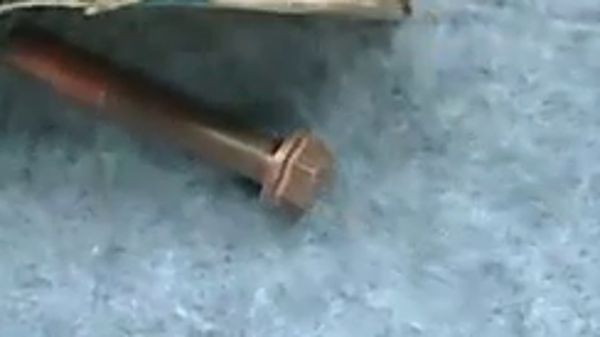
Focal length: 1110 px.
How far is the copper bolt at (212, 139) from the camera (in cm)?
24.4
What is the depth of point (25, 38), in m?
0.24
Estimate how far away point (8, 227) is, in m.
0.26
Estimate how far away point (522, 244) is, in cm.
24.0
